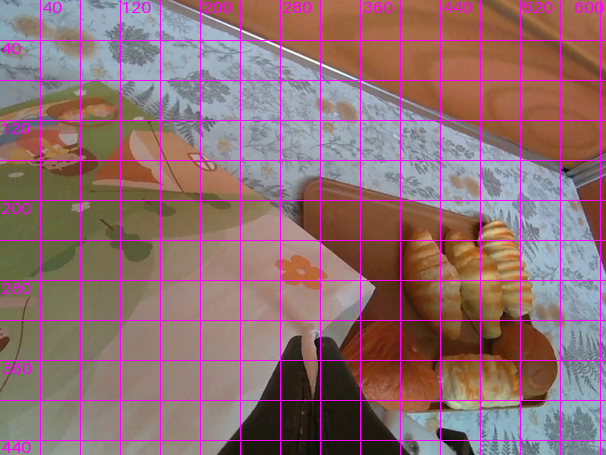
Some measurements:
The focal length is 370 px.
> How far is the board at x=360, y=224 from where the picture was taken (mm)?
483
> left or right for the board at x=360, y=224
right
